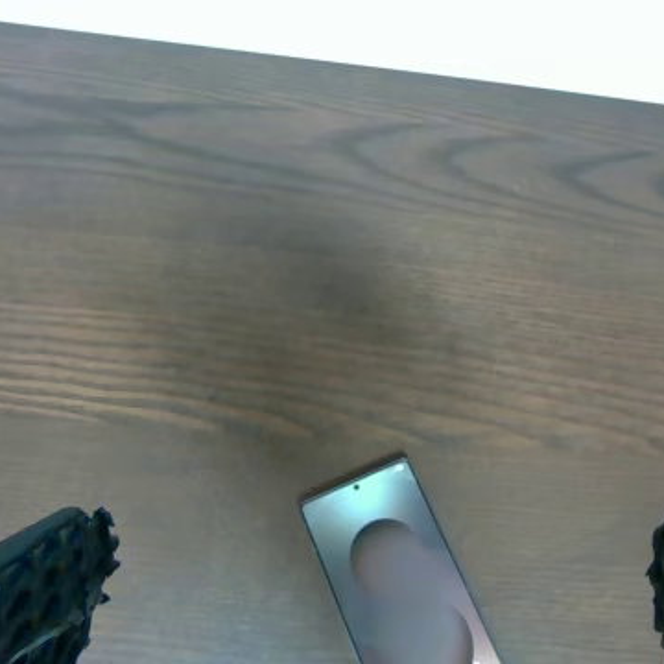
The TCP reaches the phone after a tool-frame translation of 0.9 centimetres to the right, 22.3 centimetres down and 18.7 centimetres forward.
